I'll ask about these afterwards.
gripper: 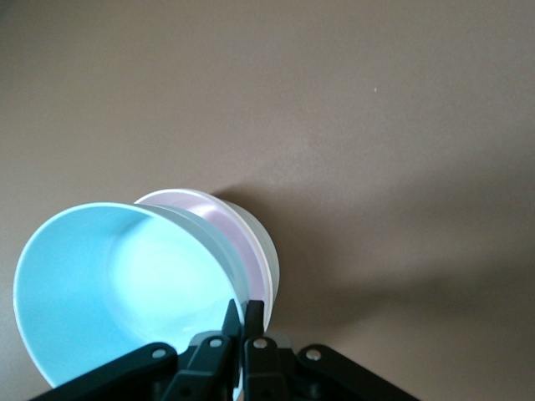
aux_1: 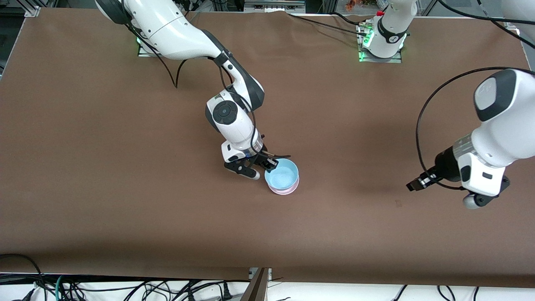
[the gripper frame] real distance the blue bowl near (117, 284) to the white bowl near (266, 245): 0.093m.
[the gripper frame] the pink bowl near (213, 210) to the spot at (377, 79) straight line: 0.133m.
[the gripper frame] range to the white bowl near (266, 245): 0.216m.
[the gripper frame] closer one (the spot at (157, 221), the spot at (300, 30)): The spot at (157, 221).
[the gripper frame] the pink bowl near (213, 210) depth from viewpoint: 0.209m.
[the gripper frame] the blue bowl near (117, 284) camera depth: 0.188m.
